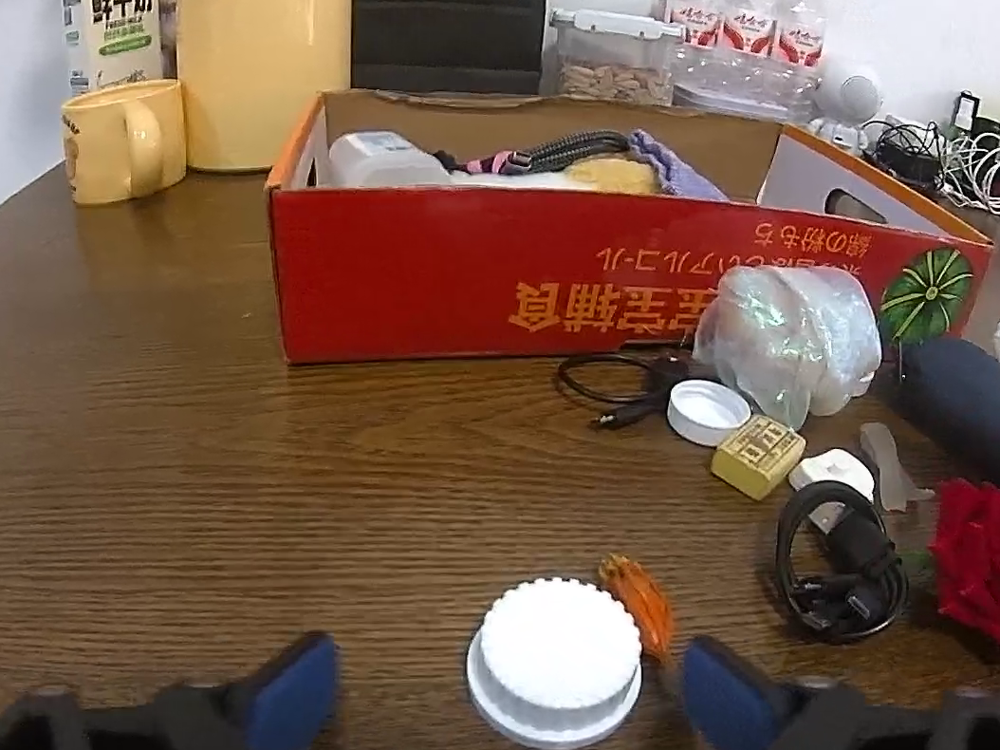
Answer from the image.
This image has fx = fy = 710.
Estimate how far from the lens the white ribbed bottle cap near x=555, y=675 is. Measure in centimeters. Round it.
approximately 15 cm

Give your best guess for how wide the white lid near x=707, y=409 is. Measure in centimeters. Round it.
approximately 3 cm

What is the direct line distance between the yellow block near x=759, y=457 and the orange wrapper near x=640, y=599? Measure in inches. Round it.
approximately 3 in

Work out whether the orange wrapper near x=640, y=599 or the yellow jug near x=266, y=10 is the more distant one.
the yellow jug

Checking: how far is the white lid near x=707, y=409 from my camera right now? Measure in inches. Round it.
approximately 10 in

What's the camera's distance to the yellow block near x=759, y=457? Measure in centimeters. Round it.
approximately 22 cm

